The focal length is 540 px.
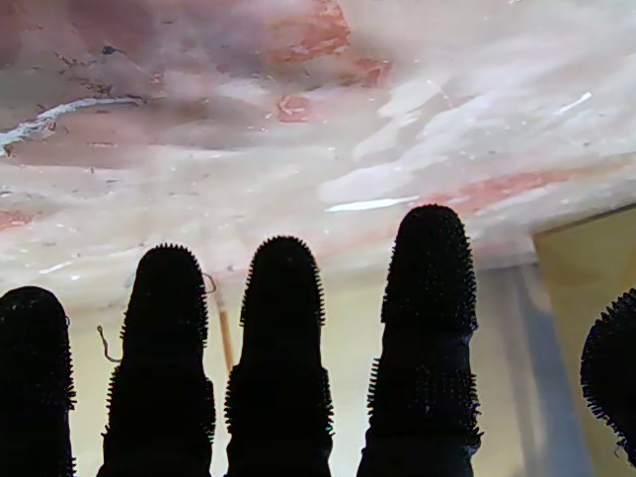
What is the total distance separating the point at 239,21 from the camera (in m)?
0.089

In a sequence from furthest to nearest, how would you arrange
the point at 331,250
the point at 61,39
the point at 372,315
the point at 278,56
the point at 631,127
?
the point at 372,315
the point at 331,250
the point at 631,127
the point at 278,56
the point at 61,39

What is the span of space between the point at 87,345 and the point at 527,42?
0.516 metres

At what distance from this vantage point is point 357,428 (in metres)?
0.684

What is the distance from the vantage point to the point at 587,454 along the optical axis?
85.3 cm

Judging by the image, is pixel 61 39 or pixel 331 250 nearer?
pixel 61 39

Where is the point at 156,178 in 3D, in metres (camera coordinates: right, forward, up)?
(-0.045, 0.149, 0.017)

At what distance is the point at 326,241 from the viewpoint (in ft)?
0.981

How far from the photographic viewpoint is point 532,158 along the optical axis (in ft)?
0.735

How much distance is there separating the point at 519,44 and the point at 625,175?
0.702ft

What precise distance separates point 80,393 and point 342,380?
0.315 metres

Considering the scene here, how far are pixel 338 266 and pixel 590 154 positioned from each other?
21.3 cm

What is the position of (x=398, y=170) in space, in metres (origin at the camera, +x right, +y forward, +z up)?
(0.028, 0.196, 0.024)

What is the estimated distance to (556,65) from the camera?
5.51 inches

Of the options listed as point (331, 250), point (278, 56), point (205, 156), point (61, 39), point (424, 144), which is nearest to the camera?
point (61, 39)

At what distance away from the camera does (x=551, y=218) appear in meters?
0.410

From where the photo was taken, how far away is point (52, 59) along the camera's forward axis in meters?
0.086

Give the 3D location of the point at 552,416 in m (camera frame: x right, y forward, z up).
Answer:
(0.351, 0.834, -0.269)

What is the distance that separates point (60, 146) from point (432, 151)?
116mm

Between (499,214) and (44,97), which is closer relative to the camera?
(44,97)

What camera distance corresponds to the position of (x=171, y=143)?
0.129m

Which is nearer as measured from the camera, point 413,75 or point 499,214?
point 413,75
